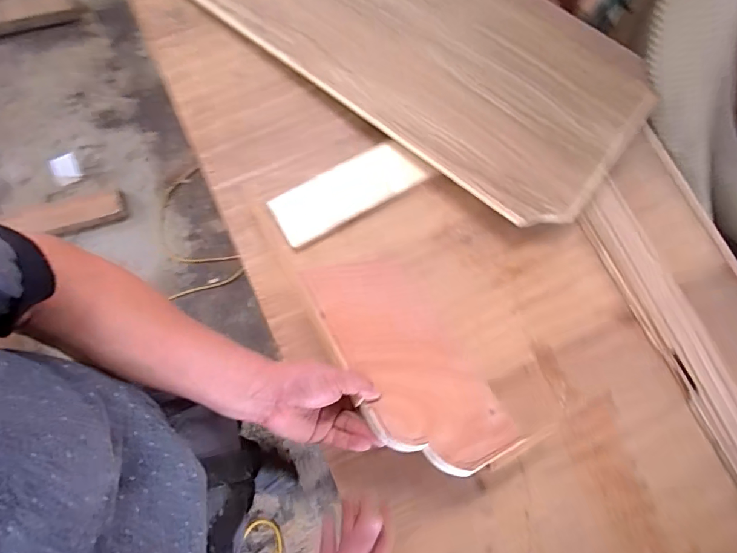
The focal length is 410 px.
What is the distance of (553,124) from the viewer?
2.235 ft

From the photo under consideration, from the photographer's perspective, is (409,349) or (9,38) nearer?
(409,349)

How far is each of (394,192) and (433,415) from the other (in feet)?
1.22

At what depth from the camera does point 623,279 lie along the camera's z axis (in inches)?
25.19

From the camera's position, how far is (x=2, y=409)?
0.22 metres

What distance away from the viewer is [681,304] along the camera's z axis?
64.1 centimetres

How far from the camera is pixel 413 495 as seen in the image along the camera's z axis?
0.59 metres

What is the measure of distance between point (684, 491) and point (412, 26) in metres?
0.87

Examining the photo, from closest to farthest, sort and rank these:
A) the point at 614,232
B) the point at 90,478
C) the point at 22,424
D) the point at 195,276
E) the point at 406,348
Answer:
the point at 22,424 < the point at 90,478 < the point at 406,348 < the point at 614,232 < the point at 195,276

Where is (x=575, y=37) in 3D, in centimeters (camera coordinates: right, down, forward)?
(36.9, -42.8, 72.7)

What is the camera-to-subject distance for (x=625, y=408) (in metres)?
0.63

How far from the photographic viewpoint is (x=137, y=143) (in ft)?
4.81

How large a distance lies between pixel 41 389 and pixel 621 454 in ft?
2.36

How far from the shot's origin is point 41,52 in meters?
1.48

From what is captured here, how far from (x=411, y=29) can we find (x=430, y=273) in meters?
0.45

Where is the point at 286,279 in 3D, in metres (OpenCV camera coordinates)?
(-0.129, 0.005, 0.634)

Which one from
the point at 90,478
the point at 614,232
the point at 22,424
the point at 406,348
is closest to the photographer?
the point at 22,424

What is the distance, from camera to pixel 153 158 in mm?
1469

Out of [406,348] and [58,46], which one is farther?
[58,46]

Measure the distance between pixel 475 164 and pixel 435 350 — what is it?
0.33 metres

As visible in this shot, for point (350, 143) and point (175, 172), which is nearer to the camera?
point (350, 143)

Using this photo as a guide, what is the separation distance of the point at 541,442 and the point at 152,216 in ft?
4.58

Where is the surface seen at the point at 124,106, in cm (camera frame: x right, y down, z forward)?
(-90.7, -63.2, 150.7)
